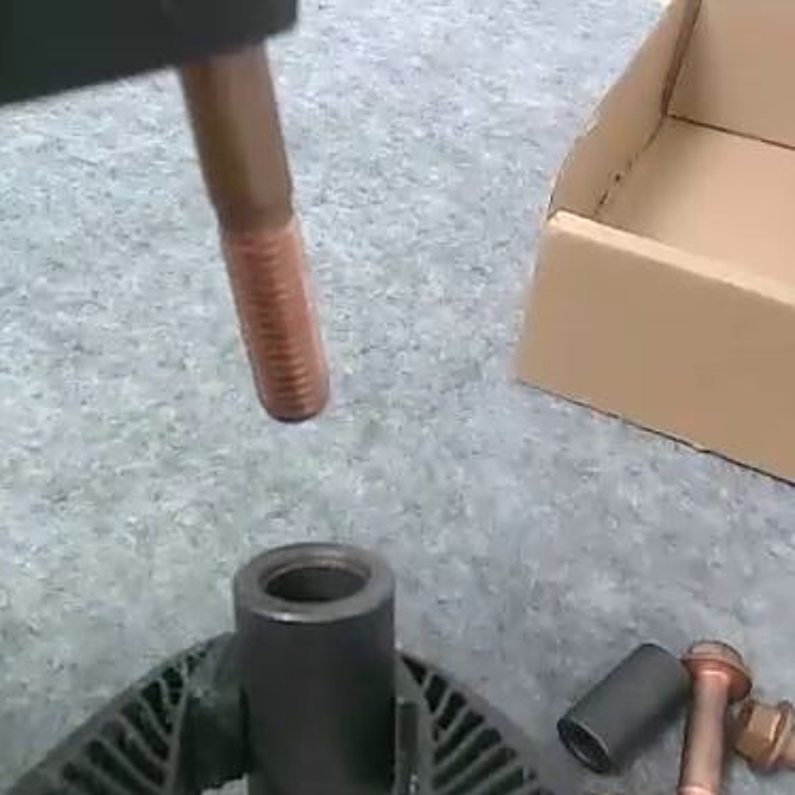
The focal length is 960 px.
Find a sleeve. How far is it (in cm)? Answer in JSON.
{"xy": [313, 704], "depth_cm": 11.4}
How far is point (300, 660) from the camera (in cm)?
11.1
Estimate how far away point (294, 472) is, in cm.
30.7
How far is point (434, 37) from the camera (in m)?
0.460
